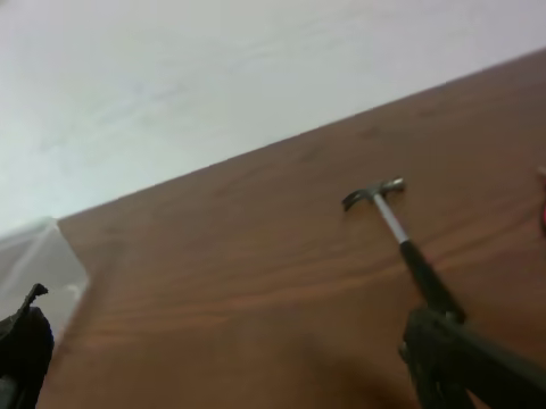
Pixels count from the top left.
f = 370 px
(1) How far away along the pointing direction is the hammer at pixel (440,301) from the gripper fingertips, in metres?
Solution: 0.133 m.
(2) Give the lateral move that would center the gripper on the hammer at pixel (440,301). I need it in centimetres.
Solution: Roughly 15.0 cm to the right for the hammer at pixel (440,301).
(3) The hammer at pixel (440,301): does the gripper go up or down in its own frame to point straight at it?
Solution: In the end effector's frame, the vertical direction toward the hammer at pixel (440,301) is down.
